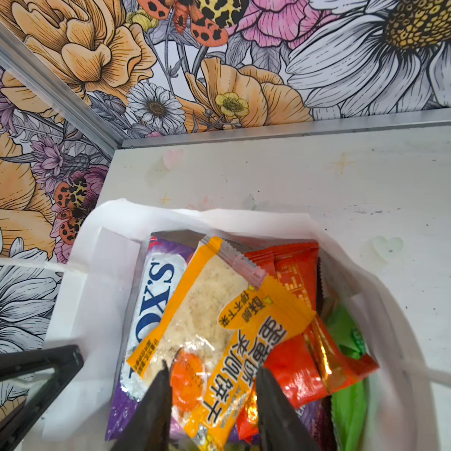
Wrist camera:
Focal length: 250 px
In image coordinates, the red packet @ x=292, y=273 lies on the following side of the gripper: right.
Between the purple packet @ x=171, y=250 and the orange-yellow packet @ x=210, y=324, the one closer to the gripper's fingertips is the orange-yellow packet.
